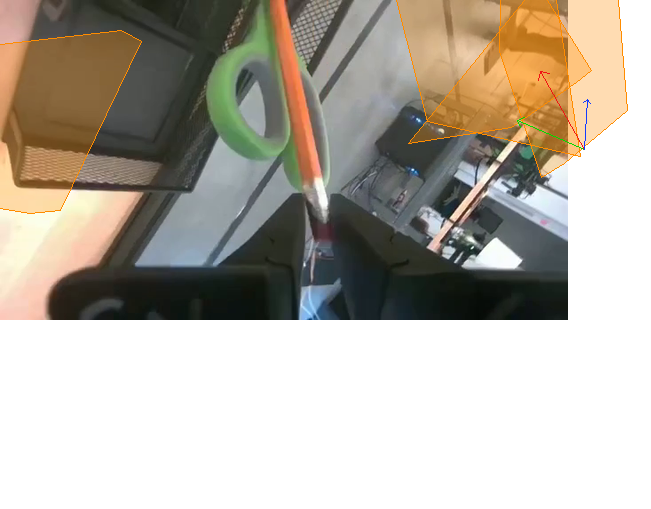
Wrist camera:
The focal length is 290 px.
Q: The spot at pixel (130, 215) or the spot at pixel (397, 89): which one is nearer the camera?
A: The spot at pixel (130, 215), it seems.
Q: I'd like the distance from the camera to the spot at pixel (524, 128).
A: Maybe 211.1 centimeters.
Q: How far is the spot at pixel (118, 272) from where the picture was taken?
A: It's about 3.4 centimeters away.
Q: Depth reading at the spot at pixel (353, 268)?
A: 7.7 centimeters from the camera.
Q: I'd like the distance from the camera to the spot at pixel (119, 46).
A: Roughly 18.2 centimeters.
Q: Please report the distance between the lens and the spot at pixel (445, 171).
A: Close to 226.0 centimeters.
